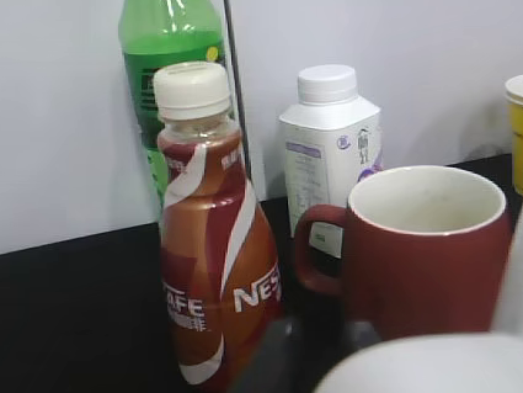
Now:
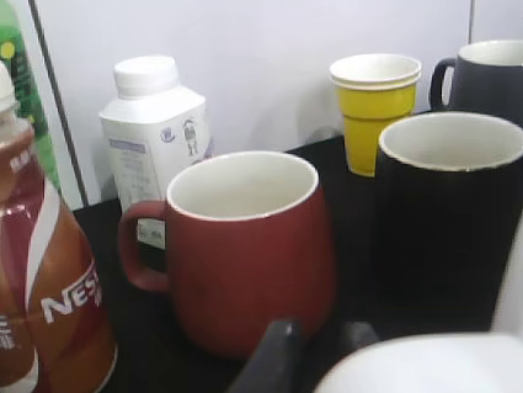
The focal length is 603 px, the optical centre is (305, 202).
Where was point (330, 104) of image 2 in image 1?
[497, 121]
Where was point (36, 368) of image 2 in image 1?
[220, 353]
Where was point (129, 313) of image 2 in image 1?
[295, 311]
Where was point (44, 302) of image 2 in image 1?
[236, 292]
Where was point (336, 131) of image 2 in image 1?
[499, 149]
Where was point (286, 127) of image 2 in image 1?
[447, 142]
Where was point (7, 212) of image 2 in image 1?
[213, 205]
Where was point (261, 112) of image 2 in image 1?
[425, 125]
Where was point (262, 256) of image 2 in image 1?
[443, 274]
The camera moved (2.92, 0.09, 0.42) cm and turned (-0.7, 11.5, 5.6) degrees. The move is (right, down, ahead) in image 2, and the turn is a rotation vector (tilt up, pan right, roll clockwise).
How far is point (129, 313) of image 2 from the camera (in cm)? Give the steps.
In image 1: (295, 311)
Lens distortion: small
Without the rotation = (295, 311) rotated by (0.7, -11.5, -5.6) degrees = (183, 312)
Disparity in x = 183 - 129 = 54 px
Pixels from centre = 183 - 305 = -122 px
Depth = (focal length * move right - pixels from centre * move ahead) / disparity = (603 * 2.92 - (-122) * 0.42) / 54 = (1760.76 - (-51.24)) / 54 = 1812 / 54 = 33.6 cm
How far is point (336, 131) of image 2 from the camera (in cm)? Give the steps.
In image 1: (499, 149)
Lens distortion: small
Without the rotation = (499, 149) rotated by (0.7, -11.5, -5.6) degrees = (366, 132)
Disparity in x = 366 - 336 = 30 px
Pixels from centre = 366 - 305 = 61 px
Depth = (focal length * move right - pixels from centre * move ahead) / disparity = (603 * 2.92 - 61 * 0.42) / 30 = (1760.76 - 25.62) / 30 = 1735.14 / 30 = 57.8 cm
